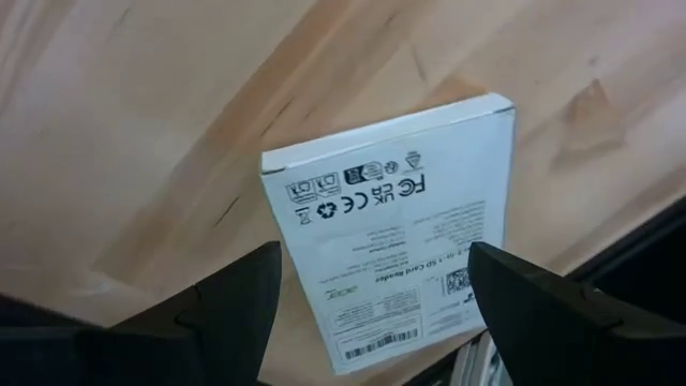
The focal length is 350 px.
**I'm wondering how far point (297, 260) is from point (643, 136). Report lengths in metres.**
about 0.160 m

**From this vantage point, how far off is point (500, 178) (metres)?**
about 0.122 m

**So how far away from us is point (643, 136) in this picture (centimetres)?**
about 15.2 cm

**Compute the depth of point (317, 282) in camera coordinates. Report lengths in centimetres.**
about 13.2 cm

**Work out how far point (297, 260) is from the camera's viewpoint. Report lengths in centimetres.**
about 12.4 cm

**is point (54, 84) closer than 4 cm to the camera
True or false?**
false

